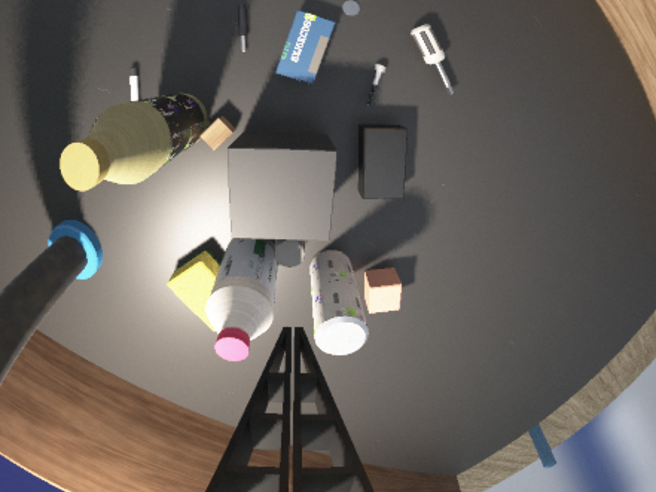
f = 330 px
Query: how far away is the cylinder at (x=289, y=251) from the camera in this shot
Use millimeters.
Result: 346mm
Query: Is the box at (x=281, y=186) in excess of 600mm from the lens? Yes or no?
Result: no
Query: Check whether the can at (x=336, y=305) lies at a greater depth than the point at (x=622, y=260). Yes or no?
Result: no
Query: Determine whether the block at (x=381, y=161) or the point at (x=518, y=366) is closer to the camera.
Result: the block at (x=381, y=161)
